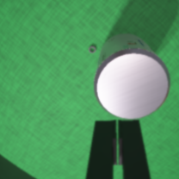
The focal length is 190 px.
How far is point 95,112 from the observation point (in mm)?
314

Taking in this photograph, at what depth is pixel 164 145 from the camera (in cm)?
33.2

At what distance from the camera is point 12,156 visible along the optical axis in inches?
15.19

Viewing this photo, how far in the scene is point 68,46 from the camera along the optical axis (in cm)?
27.3

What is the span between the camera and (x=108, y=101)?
179 millimetres

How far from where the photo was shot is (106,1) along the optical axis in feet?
0.79

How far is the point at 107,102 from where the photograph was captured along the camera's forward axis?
0.18 m

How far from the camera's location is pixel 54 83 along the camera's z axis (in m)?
0.30

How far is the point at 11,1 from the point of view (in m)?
0.25
